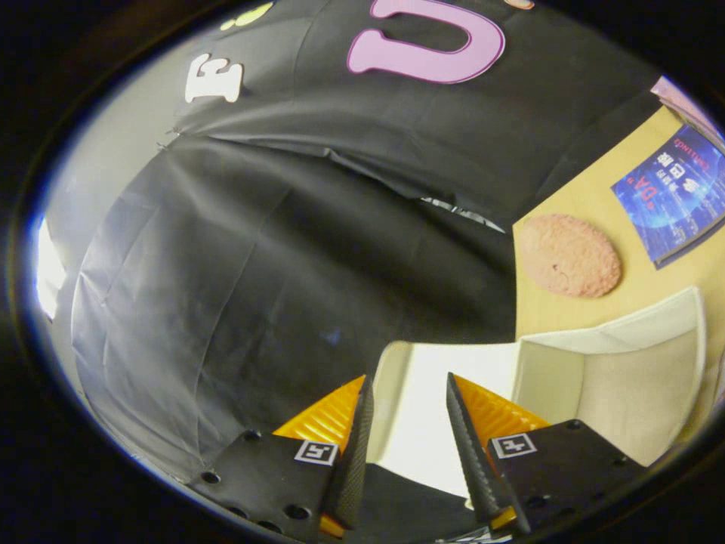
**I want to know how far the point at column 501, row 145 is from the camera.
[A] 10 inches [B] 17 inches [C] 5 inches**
[B]

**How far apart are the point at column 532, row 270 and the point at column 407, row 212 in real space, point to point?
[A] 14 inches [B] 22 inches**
[A]

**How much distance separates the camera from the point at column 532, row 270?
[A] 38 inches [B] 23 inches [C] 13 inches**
[C]

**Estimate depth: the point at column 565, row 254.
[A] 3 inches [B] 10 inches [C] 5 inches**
[B]

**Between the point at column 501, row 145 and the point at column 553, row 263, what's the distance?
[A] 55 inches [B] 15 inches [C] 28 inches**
[B]

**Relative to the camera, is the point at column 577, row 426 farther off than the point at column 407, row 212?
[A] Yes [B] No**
[B]

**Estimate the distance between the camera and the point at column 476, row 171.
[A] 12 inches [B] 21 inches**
[B]

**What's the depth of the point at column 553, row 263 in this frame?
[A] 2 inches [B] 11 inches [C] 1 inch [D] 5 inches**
[B]

